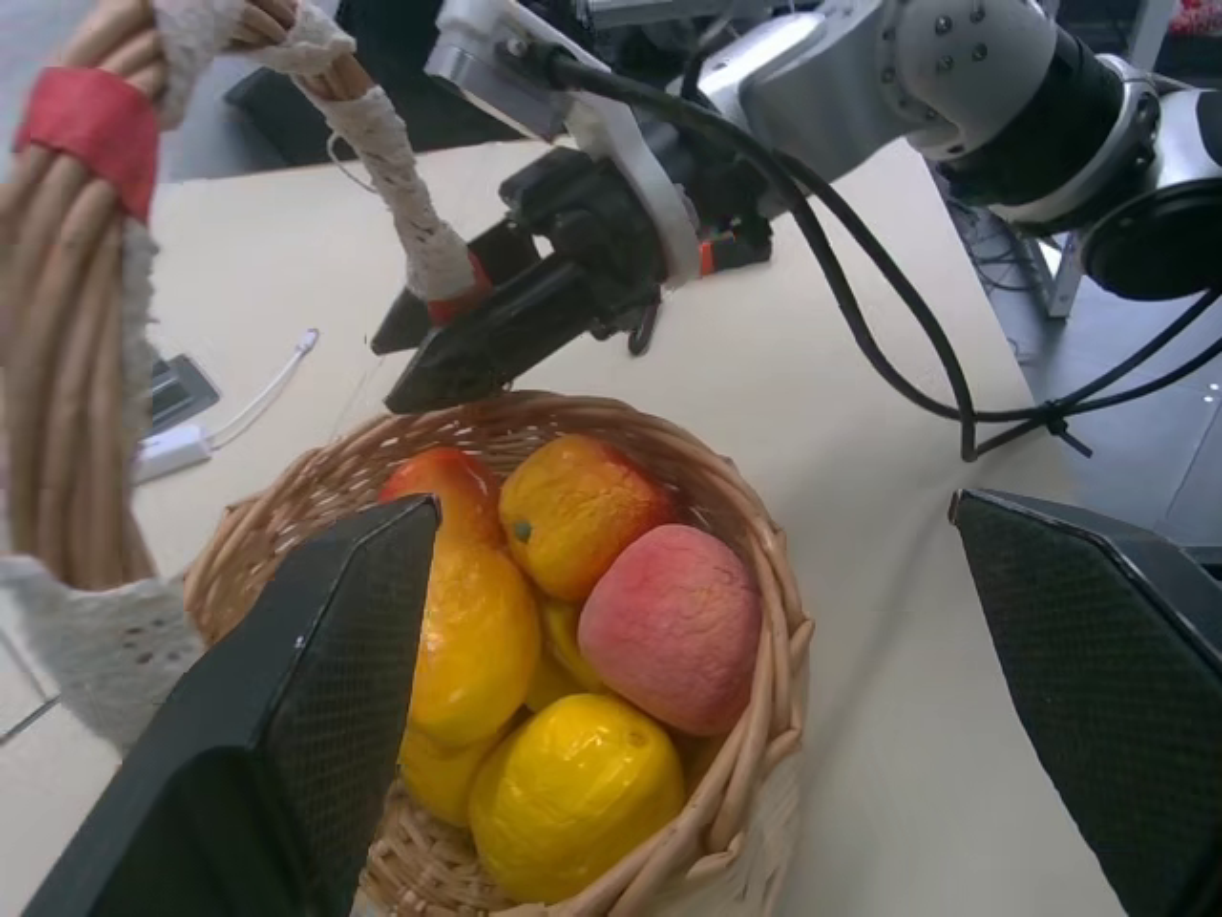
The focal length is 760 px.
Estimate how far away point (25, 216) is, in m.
0.113
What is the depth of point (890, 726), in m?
0.282
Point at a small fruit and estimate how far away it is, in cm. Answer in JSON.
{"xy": [579, 788], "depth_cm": 21.2}
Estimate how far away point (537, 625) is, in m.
0.264
